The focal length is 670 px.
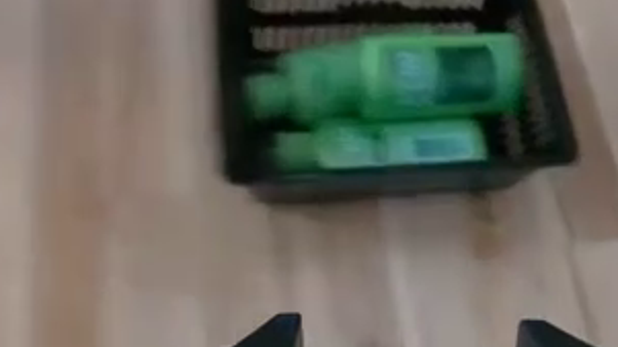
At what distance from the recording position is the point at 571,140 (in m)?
0.292

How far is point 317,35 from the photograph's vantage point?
35.4cm

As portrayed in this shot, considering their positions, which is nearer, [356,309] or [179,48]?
[356,309]

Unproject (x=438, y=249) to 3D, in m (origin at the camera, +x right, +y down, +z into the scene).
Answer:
(0.064, 0.038, 0.323)

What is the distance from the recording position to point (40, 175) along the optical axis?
0.333 m

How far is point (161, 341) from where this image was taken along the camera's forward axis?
297mm

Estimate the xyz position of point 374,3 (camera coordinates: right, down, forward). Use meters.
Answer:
(0.034, -0.084, 0.342)

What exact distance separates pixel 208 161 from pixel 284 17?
0.268 feet

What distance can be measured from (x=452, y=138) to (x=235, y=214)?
0.112 metres

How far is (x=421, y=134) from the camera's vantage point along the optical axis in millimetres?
322

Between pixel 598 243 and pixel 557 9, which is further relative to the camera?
pixel 557 9

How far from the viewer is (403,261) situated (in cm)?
31.9

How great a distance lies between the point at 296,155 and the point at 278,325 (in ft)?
0.710

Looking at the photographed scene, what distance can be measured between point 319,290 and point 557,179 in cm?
14.1

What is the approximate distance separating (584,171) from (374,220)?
0.118 meters

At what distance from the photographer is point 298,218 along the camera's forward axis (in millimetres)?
328

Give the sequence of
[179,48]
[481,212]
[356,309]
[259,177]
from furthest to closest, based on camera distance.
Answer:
[179,48] > [481,212] > [356,309] > [259,177]

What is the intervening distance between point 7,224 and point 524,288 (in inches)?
9.80

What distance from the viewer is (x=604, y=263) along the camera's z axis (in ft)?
1.059

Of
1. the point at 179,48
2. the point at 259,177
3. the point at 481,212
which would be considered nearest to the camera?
the point at 259,177

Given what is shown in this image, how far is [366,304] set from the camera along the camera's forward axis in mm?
308

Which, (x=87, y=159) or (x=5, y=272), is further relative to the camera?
(x=87, y=159)

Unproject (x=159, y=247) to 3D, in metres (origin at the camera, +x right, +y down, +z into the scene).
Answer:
(-0.070, 0.035, 0.318)
